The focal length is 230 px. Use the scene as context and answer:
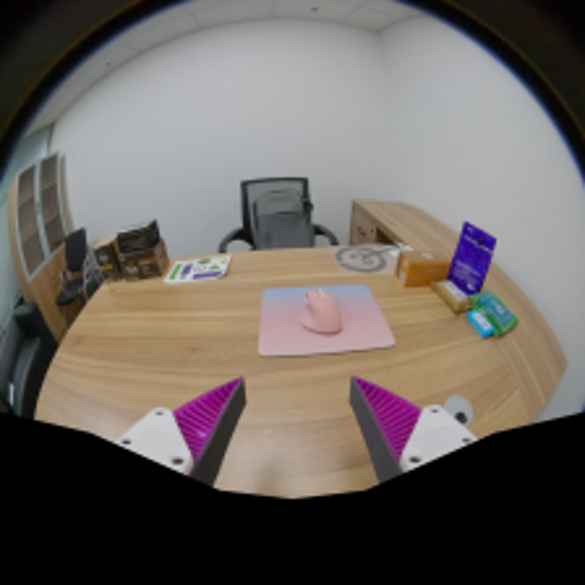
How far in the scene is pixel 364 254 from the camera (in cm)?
70.3

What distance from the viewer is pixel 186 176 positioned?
1.50 m

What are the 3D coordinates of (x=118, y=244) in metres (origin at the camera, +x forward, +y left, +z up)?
(0.546, 0.544, 0.149)

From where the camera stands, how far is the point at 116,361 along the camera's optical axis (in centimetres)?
35.7

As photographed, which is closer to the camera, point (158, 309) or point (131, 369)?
point (131, 369)

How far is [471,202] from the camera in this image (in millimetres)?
809

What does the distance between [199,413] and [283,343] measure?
1.035 ft

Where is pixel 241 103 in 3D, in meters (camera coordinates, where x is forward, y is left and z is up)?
(1.224, 0.384, 1.412)

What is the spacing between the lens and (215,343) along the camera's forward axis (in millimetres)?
418

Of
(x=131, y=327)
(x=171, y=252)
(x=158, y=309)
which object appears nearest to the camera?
(x=131, y=327)

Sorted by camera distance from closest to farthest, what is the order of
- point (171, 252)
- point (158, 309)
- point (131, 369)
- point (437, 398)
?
point (437, 398), point (131, 369), point (158, 309), point (171, 252)

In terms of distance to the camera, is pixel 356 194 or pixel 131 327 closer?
pixel 131 327

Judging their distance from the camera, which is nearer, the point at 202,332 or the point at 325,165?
the point at 202,332

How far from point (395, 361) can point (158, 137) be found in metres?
2.07

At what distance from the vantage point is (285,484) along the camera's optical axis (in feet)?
0.69

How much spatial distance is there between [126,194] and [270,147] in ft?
4.33

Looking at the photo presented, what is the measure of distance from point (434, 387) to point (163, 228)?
2.08m

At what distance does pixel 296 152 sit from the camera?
150.0 centimetres

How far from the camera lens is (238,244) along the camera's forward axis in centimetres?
185.1

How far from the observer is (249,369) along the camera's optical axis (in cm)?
36.9

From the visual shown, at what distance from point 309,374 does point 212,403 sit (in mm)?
264

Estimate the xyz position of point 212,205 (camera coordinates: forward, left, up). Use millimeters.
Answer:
(1661, 641, 696)

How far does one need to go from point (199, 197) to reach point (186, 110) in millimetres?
782
